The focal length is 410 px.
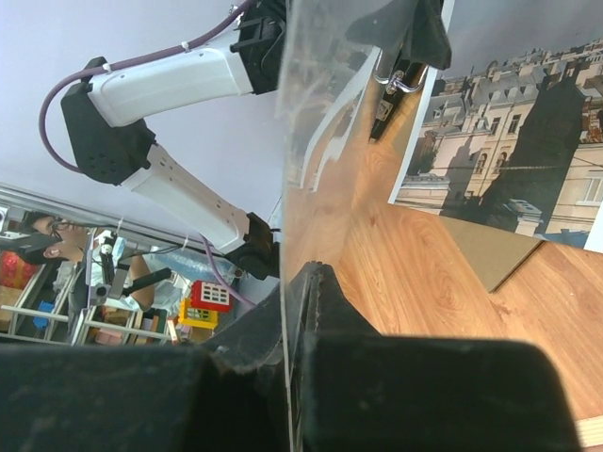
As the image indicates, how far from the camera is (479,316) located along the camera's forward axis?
354 mm

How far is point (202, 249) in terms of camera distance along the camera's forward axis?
3.513 feet

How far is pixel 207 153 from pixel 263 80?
531 mm

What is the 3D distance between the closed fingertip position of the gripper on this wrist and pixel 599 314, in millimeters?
235

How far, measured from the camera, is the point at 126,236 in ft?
3.36

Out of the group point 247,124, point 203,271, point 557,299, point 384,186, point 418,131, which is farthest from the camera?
point 203,271

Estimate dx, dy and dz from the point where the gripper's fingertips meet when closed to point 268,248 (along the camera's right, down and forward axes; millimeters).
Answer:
(-56, 20, 536)

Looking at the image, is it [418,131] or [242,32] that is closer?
[242,32]

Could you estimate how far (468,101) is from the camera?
1.483 feet

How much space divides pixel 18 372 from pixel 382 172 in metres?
0.59

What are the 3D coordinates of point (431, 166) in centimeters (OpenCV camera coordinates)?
(15.8, -7.3, 48.1)

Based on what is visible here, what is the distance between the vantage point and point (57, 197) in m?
0.94

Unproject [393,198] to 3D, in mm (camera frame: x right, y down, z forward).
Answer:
(124, -38, 539)

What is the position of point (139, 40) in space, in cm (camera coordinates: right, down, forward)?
(-30.5, -35.0, 77.3)

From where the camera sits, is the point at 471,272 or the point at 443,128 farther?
the point at 443,128

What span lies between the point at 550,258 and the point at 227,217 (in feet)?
1.46

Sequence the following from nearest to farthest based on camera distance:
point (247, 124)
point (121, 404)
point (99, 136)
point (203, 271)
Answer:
1. point (121, 404)
2. point (99, 136)
3. point (247, 124)
4. point (203, 271)

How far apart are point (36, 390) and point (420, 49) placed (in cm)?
33.4

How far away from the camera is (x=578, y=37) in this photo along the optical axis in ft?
1.11

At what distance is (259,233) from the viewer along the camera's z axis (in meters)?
0.68

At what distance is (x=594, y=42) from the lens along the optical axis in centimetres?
32.2

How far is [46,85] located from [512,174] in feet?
2.77

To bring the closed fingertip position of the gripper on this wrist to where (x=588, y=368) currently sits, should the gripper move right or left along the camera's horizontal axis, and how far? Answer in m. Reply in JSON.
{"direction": "right", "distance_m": 0.191}

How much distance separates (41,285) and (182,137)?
4.13 meters

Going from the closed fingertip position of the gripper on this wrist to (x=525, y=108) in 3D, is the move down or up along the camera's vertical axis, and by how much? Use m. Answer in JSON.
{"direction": "up", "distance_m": 0.129}

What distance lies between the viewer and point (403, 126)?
57.6cm

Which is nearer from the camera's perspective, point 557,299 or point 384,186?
point 557,299
